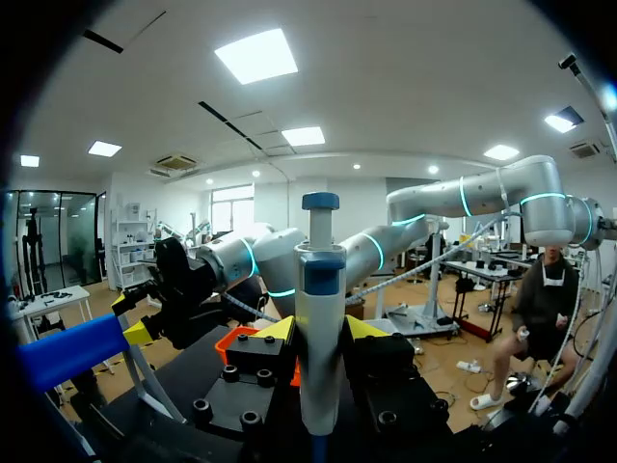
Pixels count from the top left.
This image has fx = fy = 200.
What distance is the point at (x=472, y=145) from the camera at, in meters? Close to 2.530 m.
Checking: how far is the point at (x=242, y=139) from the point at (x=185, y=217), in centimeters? Roughly 359.4 cm.
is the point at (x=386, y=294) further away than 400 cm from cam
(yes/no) no
